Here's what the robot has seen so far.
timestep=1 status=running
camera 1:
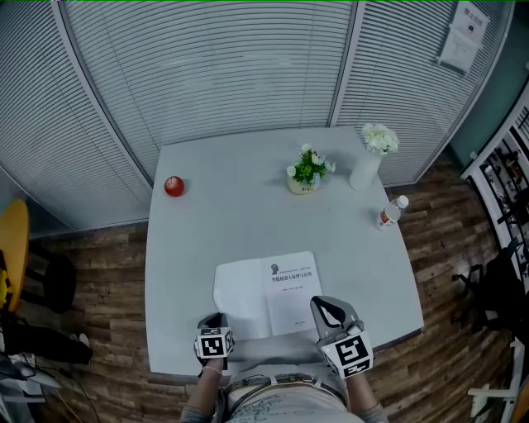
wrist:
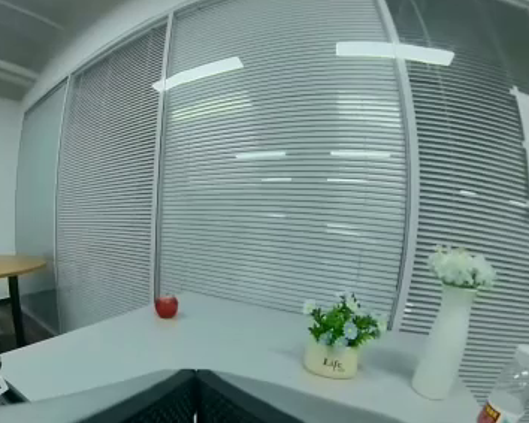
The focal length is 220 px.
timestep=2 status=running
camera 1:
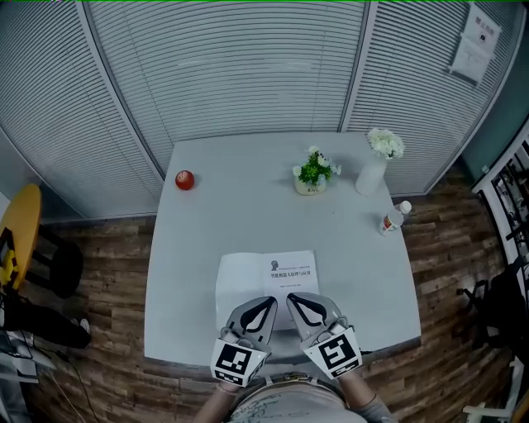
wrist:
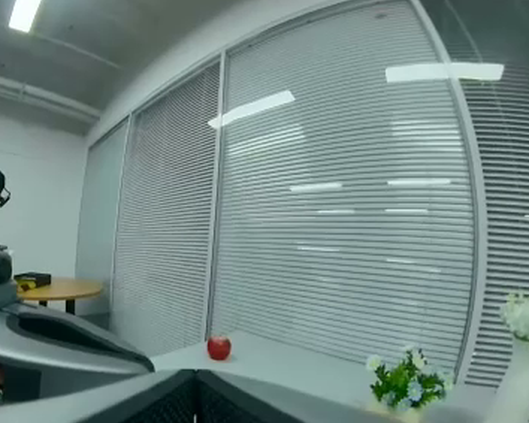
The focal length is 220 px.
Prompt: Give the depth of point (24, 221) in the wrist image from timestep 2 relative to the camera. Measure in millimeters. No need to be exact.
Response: 1646 millimeters

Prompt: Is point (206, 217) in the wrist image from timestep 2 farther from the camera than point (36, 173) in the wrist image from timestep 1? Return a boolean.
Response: False

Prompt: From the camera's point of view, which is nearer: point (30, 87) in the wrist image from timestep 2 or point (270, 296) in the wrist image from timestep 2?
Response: Point (270, 296) in the wrist image from timestep 2

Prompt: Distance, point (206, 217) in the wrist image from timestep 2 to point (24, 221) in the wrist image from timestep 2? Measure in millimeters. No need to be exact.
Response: 2399 millimeters

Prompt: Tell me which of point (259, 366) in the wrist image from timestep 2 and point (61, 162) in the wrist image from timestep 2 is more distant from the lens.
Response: Point (61, 162) in the wrist image from timestep 2

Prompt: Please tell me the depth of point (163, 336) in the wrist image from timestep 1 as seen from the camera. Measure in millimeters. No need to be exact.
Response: 505 millimeters

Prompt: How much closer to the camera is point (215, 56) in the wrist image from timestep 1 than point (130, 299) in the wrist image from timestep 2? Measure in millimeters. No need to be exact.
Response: 294 millimeters

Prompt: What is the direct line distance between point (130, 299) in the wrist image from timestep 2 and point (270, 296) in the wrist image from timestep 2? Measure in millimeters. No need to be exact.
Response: 1153 millimeters

